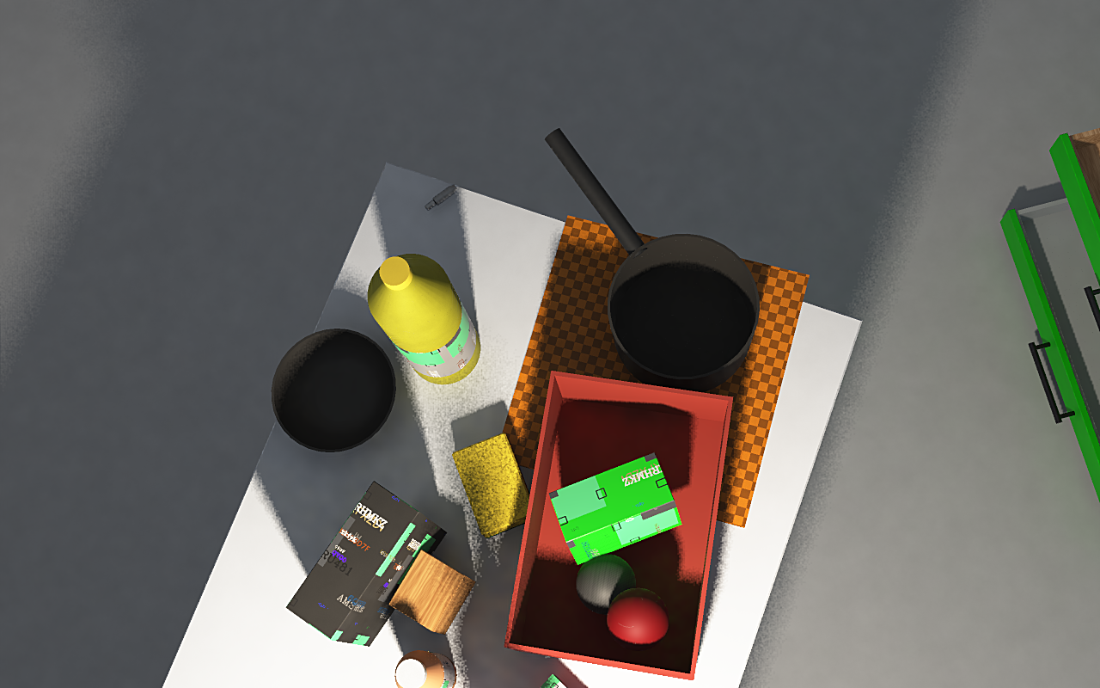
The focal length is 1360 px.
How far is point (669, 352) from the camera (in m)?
1.608
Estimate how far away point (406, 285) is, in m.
1.346
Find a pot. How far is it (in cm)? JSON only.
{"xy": [672, 297], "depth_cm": 162.4}
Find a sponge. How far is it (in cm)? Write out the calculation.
Location: (493, 484)
Opposite edges: (478, 442), (511, 528)
Size in pixels = √((511 − 478)² + (528 − 442)²) = 92 px
True size ≈ 10.5 cm
Depth = focal length × true size / size in pixels = 1360 × 10.5 / 92 = 155.2 cm
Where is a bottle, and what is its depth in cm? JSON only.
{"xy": [425, 671], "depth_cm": 140.2}
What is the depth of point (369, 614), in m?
1.463
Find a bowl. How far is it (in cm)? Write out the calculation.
Location: (333, 390)
Opposite edges: (271, 390), (395, 390)
Size in pixels = 395 − 271 = 124 px
True size ≈ 14.6 cm
Depth = focal length × true size / size in pixels = 1360 × 14.6 / 124 = 160.1 cm
